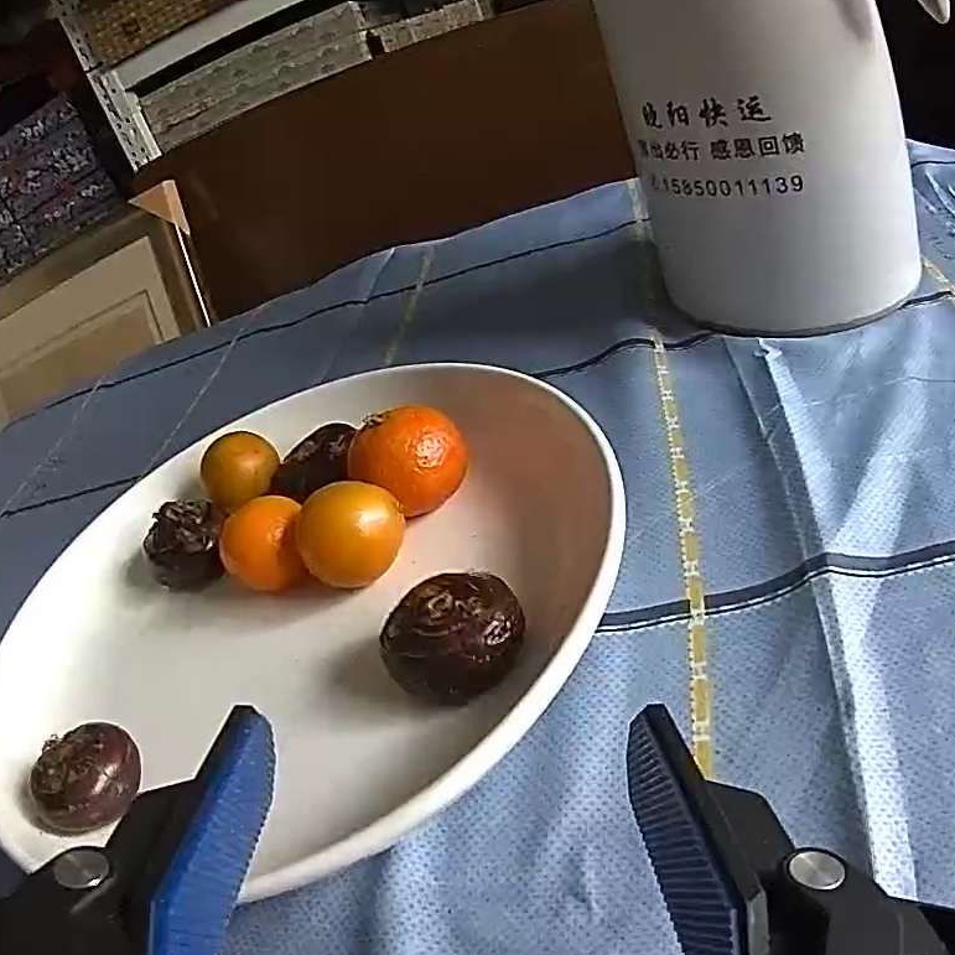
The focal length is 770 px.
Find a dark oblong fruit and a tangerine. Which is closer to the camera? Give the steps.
Dark oblong fruit: pixel (451, 637), depth ≈ 21.1 cm
Tangerine: pixel (410, 452), depth ≈ 27.8 cm
Depths: 21.1 < 27.8
Closer to the camera: dark oblong fruit
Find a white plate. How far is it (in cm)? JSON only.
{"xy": [100, 643], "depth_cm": 30.5}
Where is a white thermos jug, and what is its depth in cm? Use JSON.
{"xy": [741, 27], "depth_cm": 24.1}
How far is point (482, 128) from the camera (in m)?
1.010
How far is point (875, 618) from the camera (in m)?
0.194
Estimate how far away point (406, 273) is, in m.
0.545
